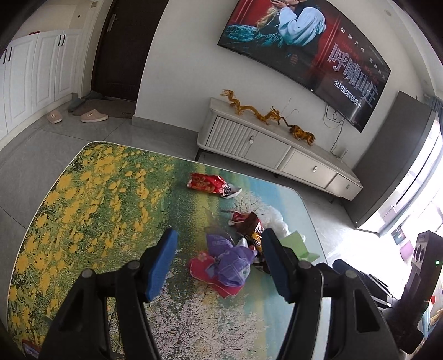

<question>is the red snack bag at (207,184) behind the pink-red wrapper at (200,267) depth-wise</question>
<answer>Yes.</answer>
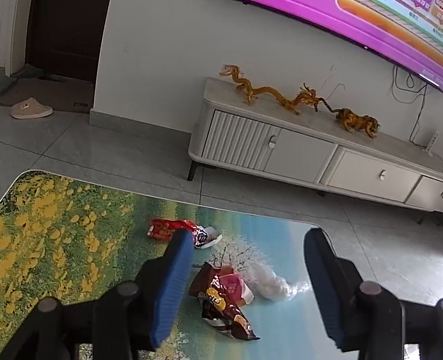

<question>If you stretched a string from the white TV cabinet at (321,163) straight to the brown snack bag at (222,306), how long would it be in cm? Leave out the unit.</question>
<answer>108.7</answer>
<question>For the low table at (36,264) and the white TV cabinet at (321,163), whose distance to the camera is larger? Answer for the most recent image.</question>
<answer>white TV cabinet</answer>
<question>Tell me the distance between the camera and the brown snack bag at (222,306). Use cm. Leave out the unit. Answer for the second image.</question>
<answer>30.5</answer>
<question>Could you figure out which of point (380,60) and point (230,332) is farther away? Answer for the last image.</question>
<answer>point (380,60)</answer>
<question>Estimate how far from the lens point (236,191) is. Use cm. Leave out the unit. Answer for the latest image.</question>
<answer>135.2</answer>
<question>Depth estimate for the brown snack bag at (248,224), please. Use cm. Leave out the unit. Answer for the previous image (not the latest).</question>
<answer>25.6</answer>
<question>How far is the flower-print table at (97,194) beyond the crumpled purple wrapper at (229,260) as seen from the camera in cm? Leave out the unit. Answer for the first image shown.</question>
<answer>7.0</answer>
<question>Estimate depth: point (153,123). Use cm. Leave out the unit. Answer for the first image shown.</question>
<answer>129.8</answer>
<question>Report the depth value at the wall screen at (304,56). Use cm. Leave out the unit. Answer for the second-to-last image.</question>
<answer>84.3</answer>
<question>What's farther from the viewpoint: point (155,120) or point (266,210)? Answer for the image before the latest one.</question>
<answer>point (155,120)</answer>
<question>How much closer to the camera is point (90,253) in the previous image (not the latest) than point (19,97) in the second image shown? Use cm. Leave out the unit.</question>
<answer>129.3</answer>
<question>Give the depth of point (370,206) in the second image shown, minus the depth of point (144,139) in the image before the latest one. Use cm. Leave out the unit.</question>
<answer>38.6</answer>
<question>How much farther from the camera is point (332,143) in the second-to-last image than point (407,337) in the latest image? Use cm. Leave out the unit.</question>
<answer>135.4</answer>
